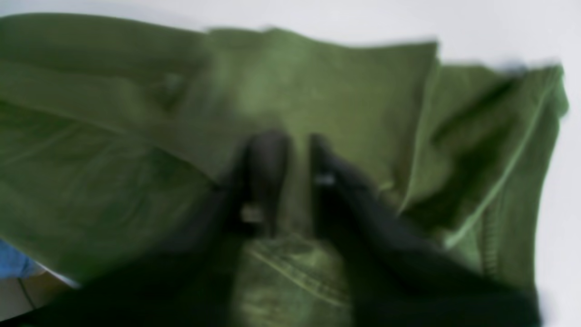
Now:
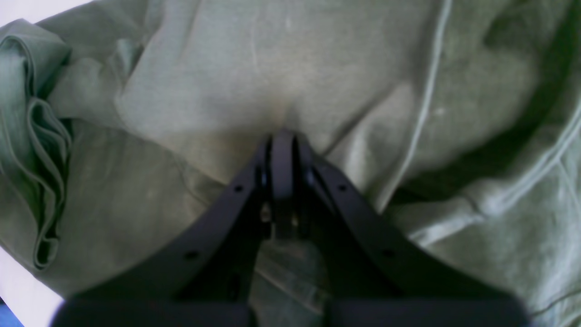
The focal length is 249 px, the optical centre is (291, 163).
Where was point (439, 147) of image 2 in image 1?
[438, 180]
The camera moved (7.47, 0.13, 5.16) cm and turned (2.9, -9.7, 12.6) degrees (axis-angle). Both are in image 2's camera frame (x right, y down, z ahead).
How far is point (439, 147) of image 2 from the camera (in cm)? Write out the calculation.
In image 1: (438, 180)
Lens distortion: small
Without the rotation = (438, 180) rotated by (-2.9, 9.7, -12.6) degrees = (504, 154)
Parallax in x = 504 − 439 = 65 px
Pixels from centre = 504 − 291 = 213 px
Depth = (focal length × move right − pixels from centre × move ahead) / parallax = (249 × 7.47 − 213 × 5.16) / 65 = (1860.03 − 1099.08) / 65 = 760.95 / 65 = 11.7 cm
